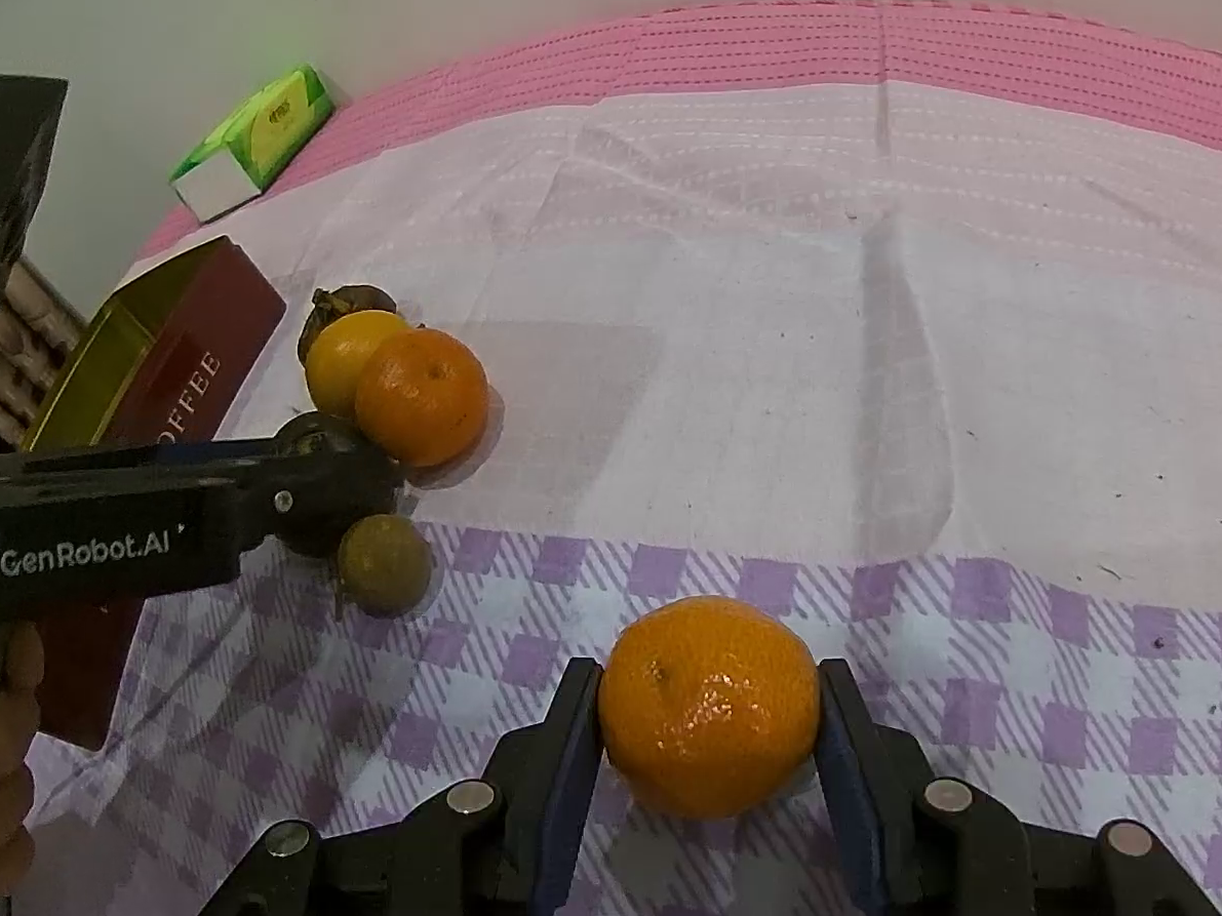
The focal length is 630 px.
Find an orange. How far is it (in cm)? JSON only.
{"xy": [706, 705], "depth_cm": 9.4}
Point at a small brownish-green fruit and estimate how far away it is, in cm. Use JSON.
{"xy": [387, 565], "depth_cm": 14.0}
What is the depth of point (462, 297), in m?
0.209
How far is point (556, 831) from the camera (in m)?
0.075
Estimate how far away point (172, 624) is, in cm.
16.8
